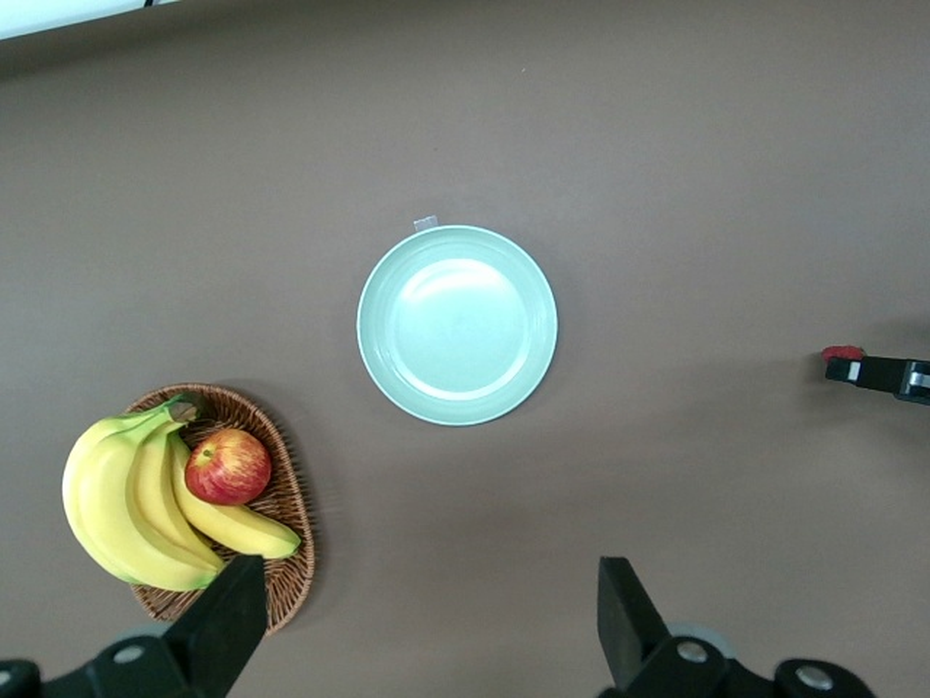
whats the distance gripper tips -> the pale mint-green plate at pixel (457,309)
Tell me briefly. About 423 mm straight-line.
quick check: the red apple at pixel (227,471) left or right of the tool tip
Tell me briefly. From what I can see, left.
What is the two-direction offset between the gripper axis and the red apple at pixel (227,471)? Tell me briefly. Shift 219 mm to the left and 80 mm down.
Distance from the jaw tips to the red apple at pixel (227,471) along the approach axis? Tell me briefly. Around 360 mm to go.
